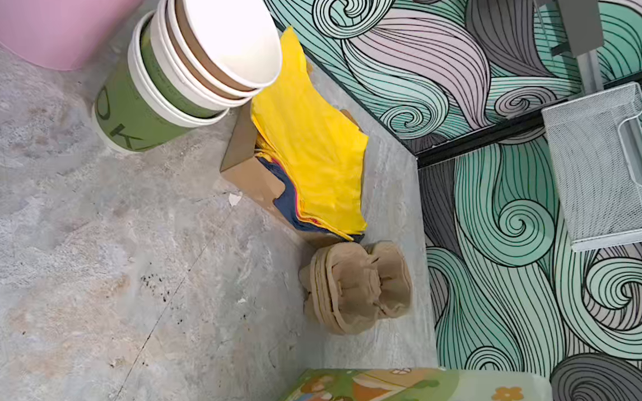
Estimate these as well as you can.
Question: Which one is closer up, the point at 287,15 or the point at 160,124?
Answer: The point at 160,124

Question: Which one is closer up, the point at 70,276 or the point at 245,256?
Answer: The point at 70,276

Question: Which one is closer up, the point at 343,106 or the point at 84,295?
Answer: The point at 84,295

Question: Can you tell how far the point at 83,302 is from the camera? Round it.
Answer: Roughly 0.30 m

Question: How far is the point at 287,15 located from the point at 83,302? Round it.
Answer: Roughly 0.54 m

